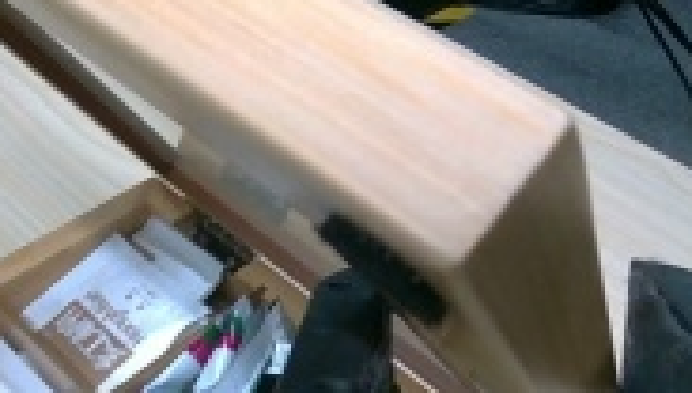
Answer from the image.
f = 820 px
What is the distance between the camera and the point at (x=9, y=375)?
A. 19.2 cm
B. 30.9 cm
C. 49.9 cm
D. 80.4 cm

B

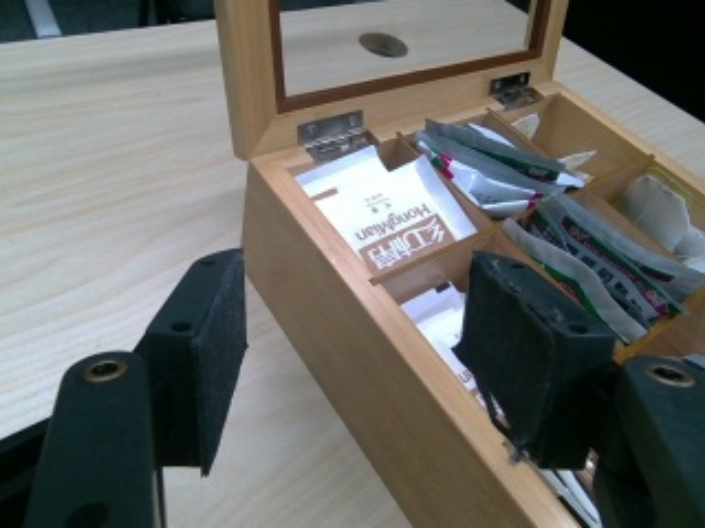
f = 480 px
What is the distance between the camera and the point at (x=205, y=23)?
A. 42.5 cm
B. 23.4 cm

A

